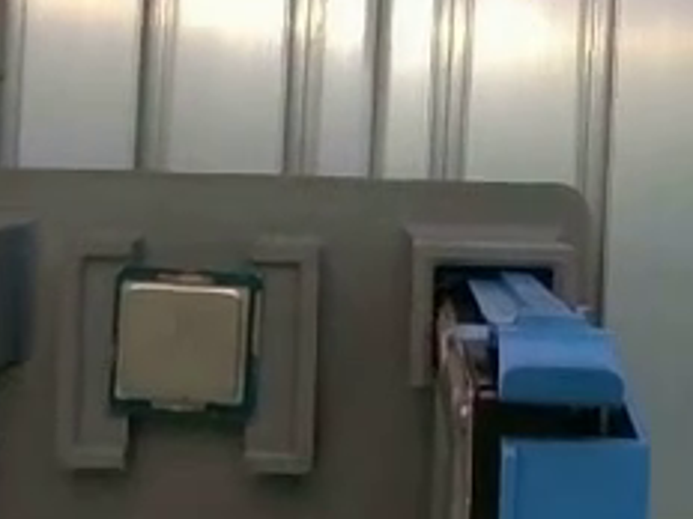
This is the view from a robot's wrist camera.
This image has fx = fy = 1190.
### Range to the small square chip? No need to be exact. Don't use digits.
thirty centimetres

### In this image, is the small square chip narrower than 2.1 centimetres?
no

